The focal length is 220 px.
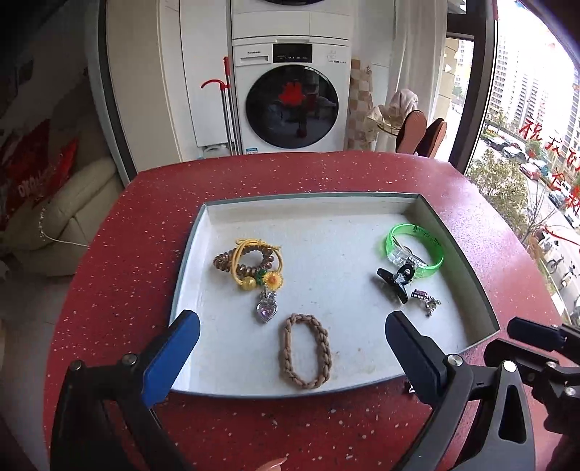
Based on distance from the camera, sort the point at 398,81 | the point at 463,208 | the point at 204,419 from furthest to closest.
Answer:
1. the point at 398,81
2. the point at 463,208
3. the point at 204,419

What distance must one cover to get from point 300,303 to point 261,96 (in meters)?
1.131

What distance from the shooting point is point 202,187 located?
0.345m

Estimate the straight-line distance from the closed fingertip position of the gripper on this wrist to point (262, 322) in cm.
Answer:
7.0

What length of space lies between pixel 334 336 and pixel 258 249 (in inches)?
4.36

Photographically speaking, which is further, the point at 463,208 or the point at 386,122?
the point at 386,122

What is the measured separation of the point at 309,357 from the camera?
6.56 inches

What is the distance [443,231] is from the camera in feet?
0.746

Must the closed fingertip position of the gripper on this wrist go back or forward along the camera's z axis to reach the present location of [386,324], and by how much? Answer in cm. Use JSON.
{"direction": "back", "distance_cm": 2.5}

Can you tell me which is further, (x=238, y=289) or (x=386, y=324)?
(x=238, y=289)

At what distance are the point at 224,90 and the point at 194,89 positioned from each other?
0.990 ft

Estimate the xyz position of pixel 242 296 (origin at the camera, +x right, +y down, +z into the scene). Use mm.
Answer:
(-48, 47, 206)

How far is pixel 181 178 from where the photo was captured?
37.2 cm

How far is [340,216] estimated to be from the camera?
28.2 centimetres

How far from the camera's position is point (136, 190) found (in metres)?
0.358

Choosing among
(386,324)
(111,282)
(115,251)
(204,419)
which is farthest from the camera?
(115,251)

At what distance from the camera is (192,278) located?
20.2 centimetres

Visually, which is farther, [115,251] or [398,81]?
[398,81]

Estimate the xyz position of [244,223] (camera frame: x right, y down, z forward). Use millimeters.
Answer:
(-60, -30, 275)

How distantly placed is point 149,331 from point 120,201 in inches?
12.01

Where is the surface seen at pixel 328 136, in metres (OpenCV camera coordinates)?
(0.207, -0.644, 1.169)

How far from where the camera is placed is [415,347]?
75mm

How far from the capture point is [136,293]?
0.206m

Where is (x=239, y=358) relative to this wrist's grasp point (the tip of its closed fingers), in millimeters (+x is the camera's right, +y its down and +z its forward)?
(-44, 57, 35)

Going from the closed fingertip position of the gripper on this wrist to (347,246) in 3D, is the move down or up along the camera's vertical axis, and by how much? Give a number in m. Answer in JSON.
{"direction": "up", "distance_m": 0.035}

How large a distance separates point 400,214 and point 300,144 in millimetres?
1058
